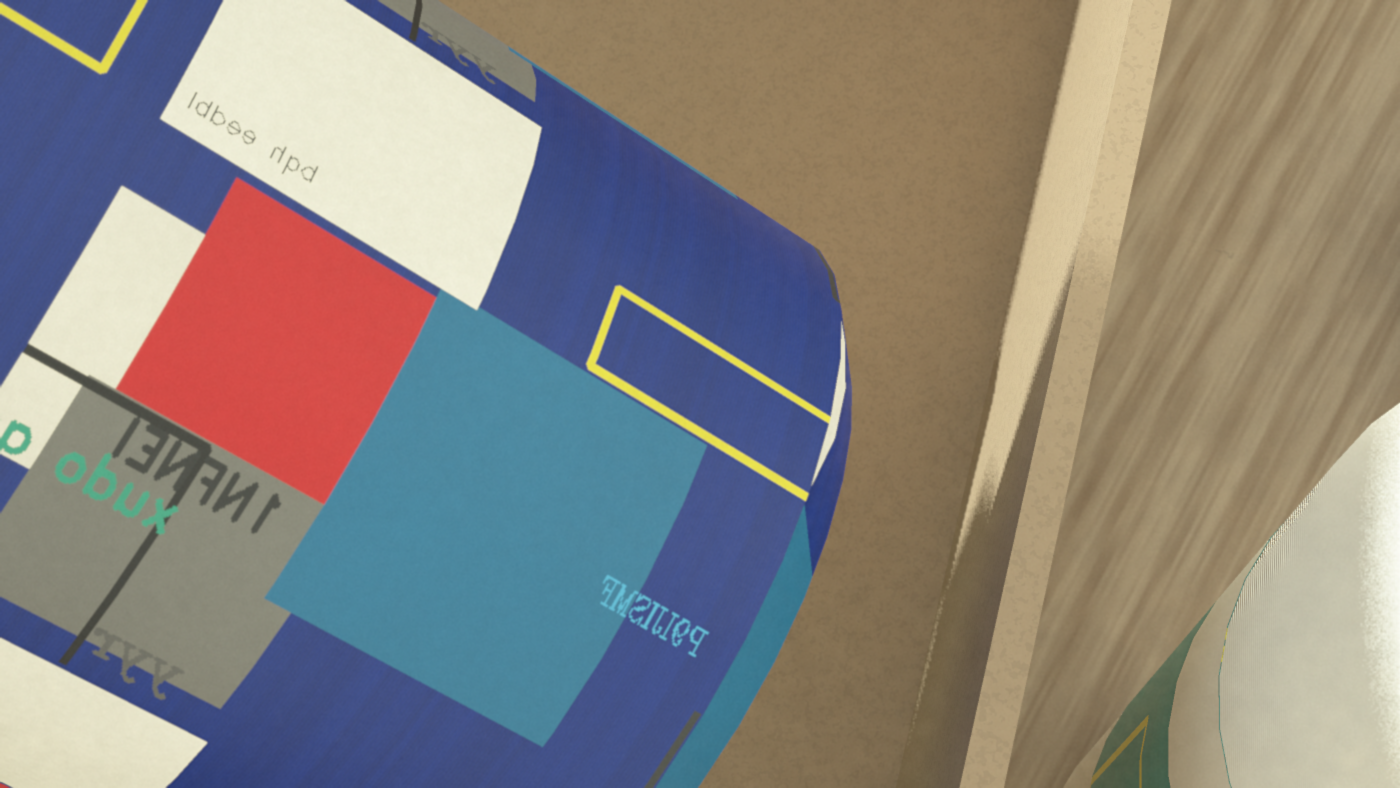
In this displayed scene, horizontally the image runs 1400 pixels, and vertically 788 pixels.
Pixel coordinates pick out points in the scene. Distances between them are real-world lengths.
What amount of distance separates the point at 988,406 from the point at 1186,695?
10.3cm

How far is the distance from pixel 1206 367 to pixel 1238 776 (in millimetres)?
151

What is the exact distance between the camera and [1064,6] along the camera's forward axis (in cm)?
37.4

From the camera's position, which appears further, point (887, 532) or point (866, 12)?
point (866, 12)

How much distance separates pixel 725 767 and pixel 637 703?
149 millimetres

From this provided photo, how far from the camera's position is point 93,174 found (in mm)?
165

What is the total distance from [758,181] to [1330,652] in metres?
0.19

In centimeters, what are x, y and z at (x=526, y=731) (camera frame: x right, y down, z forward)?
(-1.4, 2.7, 18.1)

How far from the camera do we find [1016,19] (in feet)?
1.22

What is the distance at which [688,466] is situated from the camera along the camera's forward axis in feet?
0.60

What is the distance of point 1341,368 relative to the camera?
1.164 ft

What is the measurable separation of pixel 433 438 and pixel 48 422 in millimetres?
29

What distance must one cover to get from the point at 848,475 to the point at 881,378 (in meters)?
0.02

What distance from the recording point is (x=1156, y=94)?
37.2 cm

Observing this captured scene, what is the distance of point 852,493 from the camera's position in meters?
0.34

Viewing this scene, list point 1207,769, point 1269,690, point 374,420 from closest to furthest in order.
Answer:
point 374,420 → point 1269,690 → point 1207,769

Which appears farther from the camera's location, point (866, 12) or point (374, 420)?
point (866, 12)

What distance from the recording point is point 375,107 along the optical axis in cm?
18.0

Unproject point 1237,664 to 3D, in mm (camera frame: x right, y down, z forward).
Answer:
(51, 26, 212)

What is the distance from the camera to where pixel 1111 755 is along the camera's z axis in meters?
0.28

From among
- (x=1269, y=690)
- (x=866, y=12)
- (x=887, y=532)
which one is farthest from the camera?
(x=866, y=12)

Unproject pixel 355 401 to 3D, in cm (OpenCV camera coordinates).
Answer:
(-2.6, 0.1, 17.2)
